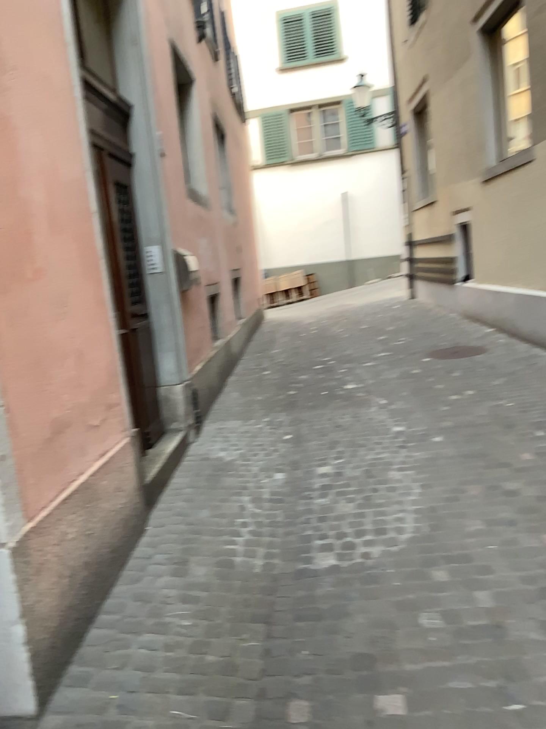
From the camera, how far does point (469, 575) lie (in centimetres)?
260

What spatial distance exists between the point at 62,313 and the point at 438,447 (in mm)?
2679

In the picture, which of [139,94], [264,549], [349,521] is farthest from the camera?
[139,94]

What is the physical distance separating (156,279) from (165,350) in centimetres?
52

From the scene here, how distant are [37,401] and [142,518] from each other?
4.29 feet

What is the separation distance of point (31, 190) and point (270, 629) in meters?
1.91

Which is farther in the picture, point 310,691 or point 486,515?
point 486,515

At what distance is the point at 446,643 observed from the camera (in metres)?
2.21

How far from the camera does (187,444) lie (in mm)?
4492

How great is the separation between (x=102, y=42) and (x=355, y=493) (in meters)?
3.41

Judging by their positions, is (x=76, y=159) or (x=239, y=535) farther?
(x=239, y=535)

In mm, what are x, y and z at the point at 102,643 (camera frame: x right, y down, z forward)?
(-655, 1071, 2326)

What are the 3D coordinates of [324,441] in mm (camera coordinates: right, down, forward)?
(372, 585, 4523)

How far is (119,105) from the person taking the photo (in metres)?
3.93

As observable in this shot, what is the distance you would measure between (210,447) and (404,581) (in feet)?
7.03

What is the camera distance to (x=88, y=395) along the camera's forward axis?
2629 mm

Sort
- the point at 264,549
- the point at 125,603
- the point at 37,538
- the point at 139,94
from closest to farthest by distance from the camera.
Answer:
the point at 37,538 → the point at 125,603 → the point at 264,549 → the point at 139,94

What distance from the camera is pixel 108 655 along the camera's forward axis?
89.4 inches

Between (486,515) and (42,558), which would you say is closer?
(42,558)

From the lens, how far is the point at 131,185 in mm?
4074

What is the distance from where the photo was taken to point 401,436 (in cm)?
445

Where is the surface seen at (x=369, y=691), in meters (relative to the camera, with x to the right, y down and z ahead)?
(0.32, 1.10, 2.04)

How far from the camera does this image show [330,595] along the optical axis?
2.59 metres
